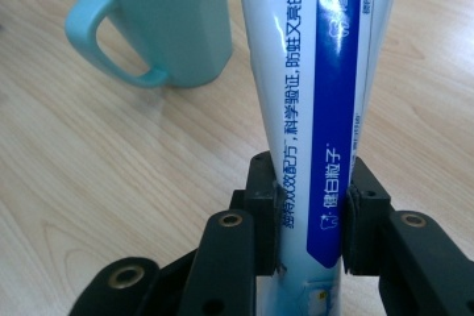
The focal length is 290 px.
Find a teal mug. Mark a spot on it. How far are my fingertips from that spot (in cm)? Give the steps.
Where the fingertips would meet: at (301, 174), depth ~ 11.2 cm
Teal mug: at (171, 40), depth ~ 18.6 cm
Forward = object depth - fingertip depth = 18.6 - 11.2 = 7.4 cm
Right of the fingertips ~ -7.9 cm
Down from the fingertips ~ -8.3 cm
Total distance = sqrt(forward**2 + right**2 + down**2) = sqrt(7.4**2 + (-7.9)**2 + (-8.3)**2) = 13.6 cm
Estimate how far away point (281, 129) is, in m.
0.074
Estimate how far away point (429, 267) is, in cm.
5.5
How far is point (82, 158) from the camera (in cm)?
21.6
